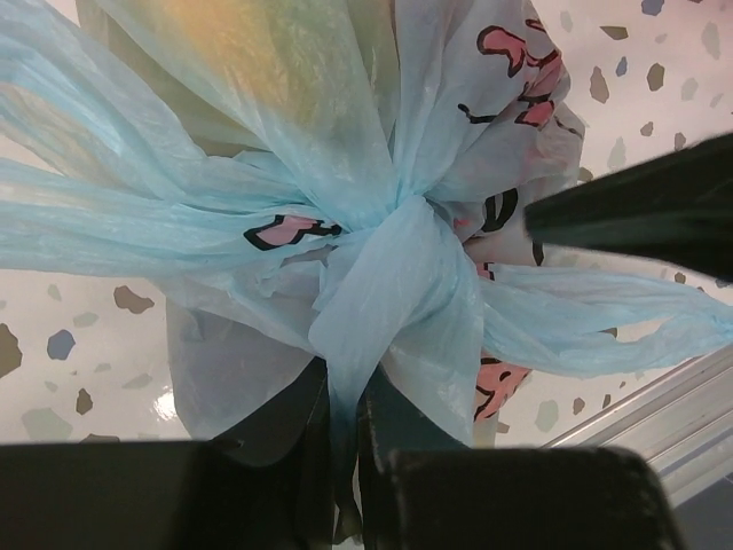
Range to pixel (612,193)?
8.0 centimetres
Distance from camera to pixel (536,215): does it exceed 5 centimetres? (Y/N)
Y
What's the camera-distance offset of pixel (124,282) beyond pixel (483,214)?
7.6 centimetres
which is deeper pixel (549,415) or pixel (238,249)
pixel (549,415)
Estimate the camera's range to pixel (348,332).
10.3 centimetres
